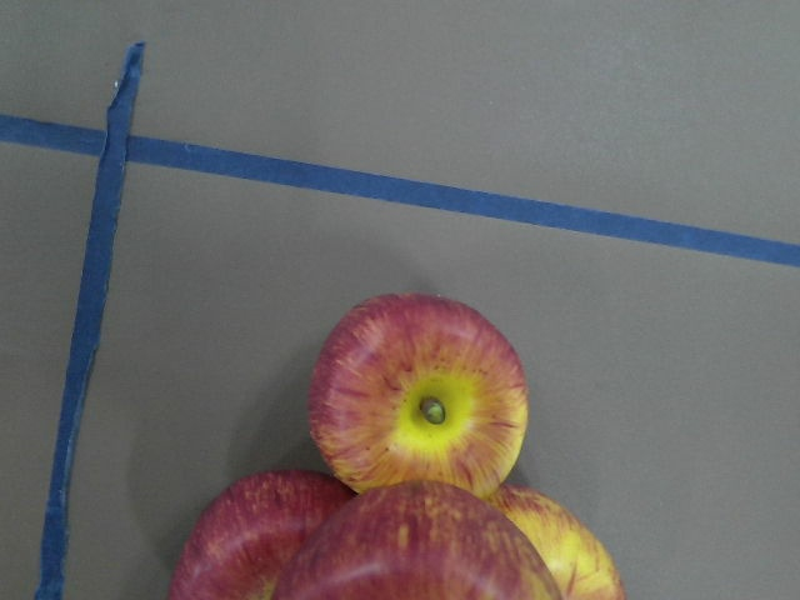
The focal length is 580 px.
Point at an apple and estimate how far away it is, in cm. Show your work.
Position in the image: (418, 394)
Edge pixels: (310, 390), (526, 397)
Size in the image = √((526 - 310)² + (397 - 390)²) = 216 px
Actual size ≈ 6.3 cm
Depth = focal length × actual size / size in the image = 580 × 6.3 / 216 = 16.9 cm
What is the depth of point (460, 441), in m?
0.164
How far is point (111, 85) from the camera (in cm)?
21.3
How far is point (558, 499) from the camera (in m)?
0.228
